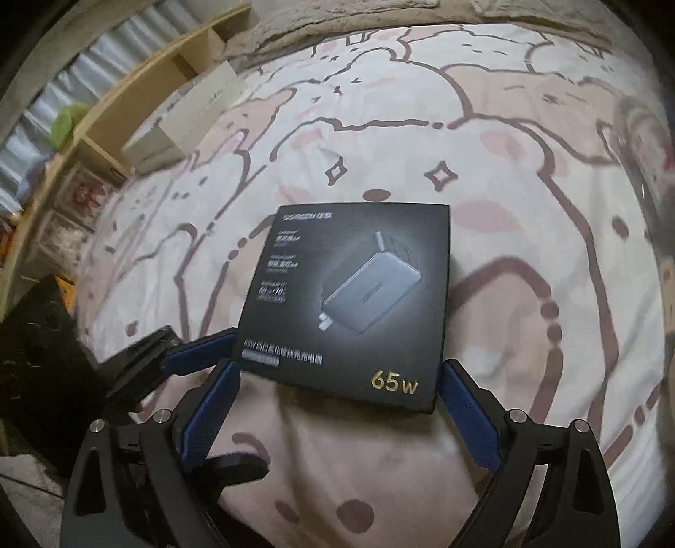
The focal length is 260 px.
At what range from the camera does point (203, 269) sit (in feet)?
0.801

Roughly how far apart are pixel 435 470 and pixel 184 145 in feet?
2.235

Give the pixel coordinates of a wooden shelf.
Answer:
[127, 106]

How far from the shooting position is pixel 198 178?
377 millimetres

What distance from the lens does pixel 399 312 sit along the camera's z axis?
11.3 centimetres

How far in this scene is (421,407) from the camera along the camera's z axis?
0.314 feet

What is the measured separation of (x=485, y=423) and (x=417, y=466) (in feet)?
0.207

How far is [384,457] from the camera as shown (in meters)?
0.117

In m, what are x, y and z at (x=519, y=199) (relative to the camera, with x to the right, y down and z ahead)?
(0.125, -0.064, 0.141)

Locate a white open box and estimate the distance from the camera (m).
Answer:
(197, 113), 0.441 m

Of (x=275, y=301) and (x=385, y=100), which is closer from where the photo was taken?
(x=275, y=301)

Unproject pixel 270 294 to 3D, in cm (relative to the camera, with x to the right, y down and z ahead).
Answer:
(-3.8, 0.2, 13.7)

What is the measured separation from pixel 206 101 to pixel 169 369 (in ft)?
2.097

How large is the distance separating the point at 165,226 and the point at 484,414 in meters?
0.456

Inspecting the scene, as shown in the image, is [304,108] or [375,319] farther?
[304,108]

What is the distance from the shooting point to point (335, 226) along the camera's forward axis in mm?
142

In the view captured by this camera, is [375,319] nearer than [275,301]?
Yes

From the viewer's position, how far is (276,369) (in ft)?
0.389

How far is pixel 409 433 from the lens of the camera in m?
0.118
